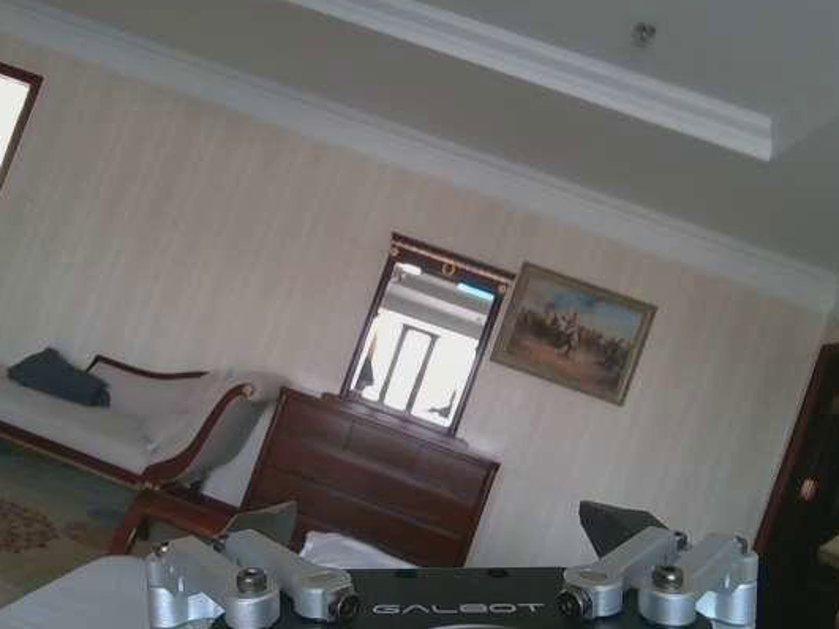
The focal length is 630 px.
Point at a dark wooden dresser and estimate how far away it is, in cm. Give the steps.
Pixel: (373, 476)
Opposite edges: (260, 447), (475, 525)
Apparent size = √((475 - 260)² + (525 - 447)²) = 229 px
Actual size ≈ 112.7 cm
Distance = focal length · actual size / apparent size = 630 · 112.7 / 229 = 310.0 cm
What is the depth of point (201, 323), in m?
3.570
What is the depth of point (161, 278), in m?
3.581
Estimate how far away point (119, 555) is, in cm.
152.7
